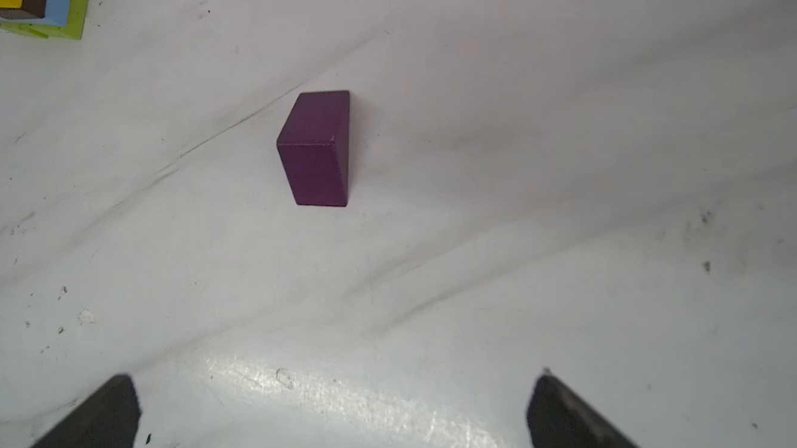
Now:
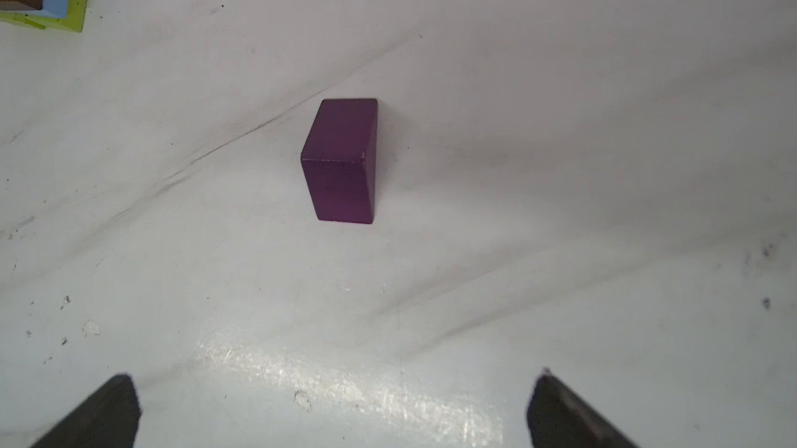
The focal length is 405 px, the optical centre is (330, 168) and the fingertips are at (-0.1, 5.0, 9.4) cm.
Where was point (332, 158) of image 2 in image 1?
[306, 142]
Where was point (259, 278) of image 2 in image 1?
[243, 263]
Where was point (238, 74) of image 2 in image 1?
[223, 73]
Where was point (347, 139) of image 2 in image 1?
[320, 126]
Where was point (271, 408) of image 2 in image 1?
[255, 386]
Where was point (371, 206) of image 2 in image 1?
[345, 190]
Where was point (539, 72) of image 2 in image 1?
[494, 62]
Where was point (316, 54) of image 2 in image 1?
[294, 52]
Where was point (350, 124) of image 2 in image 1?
[323, 113]
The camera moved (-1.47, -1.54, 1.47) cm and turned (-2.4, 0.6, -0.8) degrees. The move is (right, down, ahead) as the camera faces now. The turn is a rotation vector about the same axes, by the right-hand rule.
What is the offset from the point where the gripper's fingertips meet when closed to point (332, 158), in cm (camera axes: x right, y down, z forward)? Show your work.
Match in image 1: (306, 142)
Lens distortion: small
With the camera's turn undone = (306, 142) rotated by (2.4, -0.6, 0.8) degrees = (302, 125)
Shift in y = 125 - 158 = -33 px
Pixels from centre = 125 - 168 = -43 px
Depth = (focal length × move down - pixels from centre × move ahead) / shift = (405 × (-1.54) - (-43) × 1.47) / (-33) = (-623.7 - (-63.21)) / (-33) = -560.49 / (-33) = 17.0 cm
Right of the camera = (x - centre x) × depth / focal length = (332 - 330) × 17.0 / 405 = 0.1 cm
Down from the camera = (y - centre y) × depth / focal length = (158 - 168) × 17.0 / 405 = -0.4 cm
Offset = (right, down, depth) - fingertips = (0.1, -0.4, 17.0) - (-0.1, 5.0, 9.4) = (0.2, -5.4, 7.6) cm
Is that point where the fingertips would close? no
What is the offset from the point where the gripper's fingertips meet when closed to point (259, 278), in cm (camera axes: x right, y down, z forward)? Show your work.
Match in image 1: (243, 263)
Lens distortion: small
With the camera's turn undone = (243, 263) rotated by (2.4, -0.6, 0.8) degrees = (238, 244)
Shift in y = 244 - 278 = -34 px
Pixels from centre = 244 - 168 = 76 px
Depth = (focal length × move down - pixels from centre × move ahead) / shift = (405 × (-1.54) - 76 × 1.47) / (-34) = (-623.7 - 111.72) / (-34) = -735.42 / (-34) = 21.6 cm
Right of the camera ≈ -3.8 cm
Down from the camera ≈ 5.5 cm
Offset = (right, down, depth) - fingertips = (-3.8, 5.5, 21.6) - (-0.1, 5.0, 9.4) = (-3.7, 0.5, 12.2) cm
Is that point where the fingertips would close? no
